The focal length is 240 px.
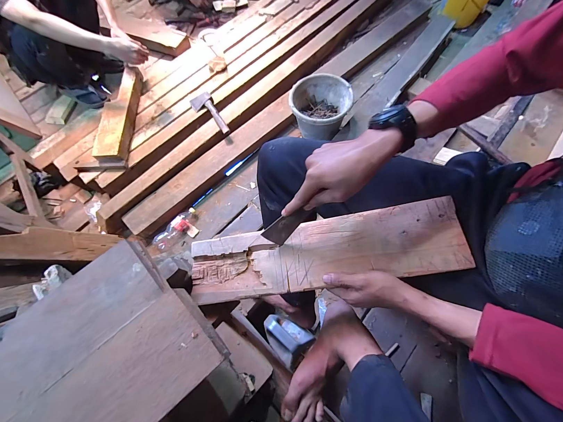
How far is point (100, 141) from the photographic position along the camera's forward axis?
1031mm

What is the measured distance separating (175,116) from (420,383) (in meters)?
1.497

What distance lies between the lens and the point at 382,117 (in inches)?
12.42

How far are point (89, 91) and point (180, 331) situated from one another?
5.078 ft

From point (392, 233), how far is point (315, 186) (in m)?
0.176

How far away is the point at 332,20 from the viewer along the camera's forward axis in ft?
4.519

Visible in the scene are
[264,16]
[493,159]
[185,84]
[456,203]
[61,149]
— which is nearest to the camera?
[456,203]

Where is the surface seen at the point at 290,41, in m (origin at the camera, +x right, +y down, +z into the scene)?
(0.051, -0.940, 1.336)

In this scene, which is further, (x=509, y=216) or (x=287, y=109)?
(x=287, y=109)

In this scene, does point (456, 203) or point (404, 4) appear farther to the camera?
point (404, 4)

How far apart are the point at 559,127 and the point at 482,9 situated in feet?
4.376

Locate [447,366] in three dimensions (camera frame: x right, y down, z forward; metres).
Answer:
(0.611, 0.571, 0.887)

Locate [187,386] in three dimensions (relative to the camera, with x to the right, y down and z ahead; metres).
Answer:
(-0.110, 0.207, 0.285)

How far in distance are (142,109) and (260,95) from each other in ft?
1.869

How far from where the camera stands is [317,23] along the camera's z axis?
138.1 cm

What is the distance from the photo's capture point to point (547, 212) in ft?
1.012

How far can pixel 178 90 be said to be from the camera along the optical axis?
123.3cm

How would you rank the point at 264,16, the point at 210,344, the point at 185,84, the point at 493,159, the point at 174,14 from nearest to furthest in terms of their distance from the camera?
the point at 210,344
the point at 493,159
the point at 185,84
the point at 264,16
the point at 174,14

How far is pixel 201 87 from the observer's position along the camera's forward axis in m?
1.224

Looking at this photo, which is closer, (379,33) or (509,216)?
(509,216)

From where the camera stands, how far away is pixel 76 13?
4.027 feet

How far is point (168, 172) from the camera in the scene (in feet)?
3.513

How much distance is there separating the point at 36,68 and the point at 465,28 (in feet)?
7.666
